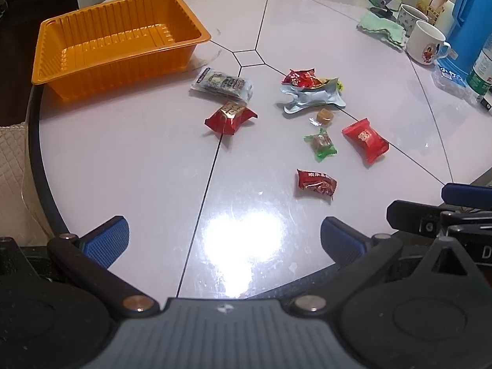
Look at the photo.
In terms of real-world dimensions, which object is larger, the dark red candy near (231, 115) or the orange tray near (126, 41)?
orange tray
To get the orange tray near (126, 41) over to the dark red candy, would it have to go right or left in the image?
right
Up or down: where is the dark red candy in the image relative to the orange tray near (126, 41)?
down
